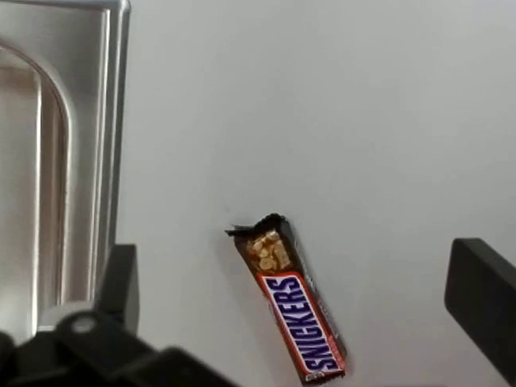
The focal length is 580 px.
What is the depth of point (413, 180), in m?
0.346
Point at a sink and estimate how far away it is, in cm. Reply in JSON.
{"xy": [89, 158], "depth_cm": 34.4}
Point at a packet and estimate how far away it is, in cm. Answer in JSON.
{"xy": [294, 300], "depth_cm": 34.7}
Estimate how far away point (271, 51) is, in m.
0.326
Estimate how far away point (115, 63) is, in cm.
32.7
